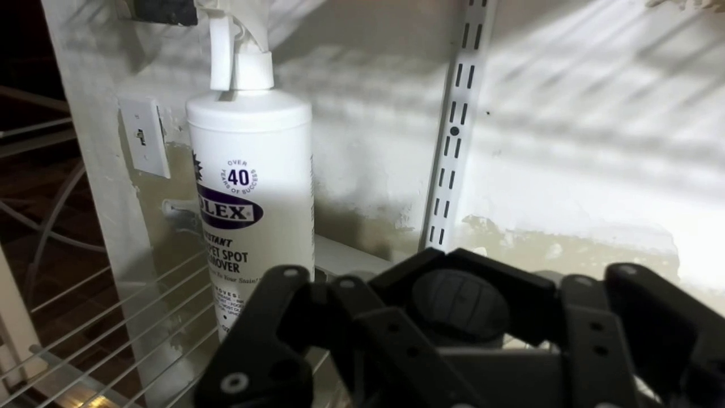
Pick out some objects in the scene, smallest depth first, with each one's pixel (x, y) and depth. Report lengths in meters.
white spray bottle: [251, 139]; 0.248 m
white metal shelf track: [458, 118]; 0.373 m

